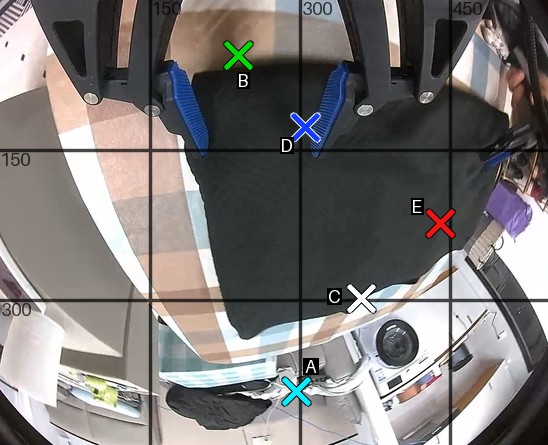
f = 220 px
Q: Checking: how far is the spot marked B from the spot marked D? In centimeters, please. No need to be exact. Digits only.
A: 7
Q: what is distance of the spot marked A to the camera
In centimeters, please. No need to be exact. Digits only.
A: 161
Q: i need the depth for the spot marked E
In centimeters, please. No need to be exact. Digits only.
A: 30
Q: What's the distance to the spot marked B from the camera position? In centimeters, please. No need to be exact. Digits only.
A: 11
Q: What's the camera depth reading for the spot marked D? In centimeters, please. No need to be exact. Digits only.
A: 15
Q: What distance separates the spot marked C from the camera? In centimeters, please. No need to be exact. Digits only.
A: 37
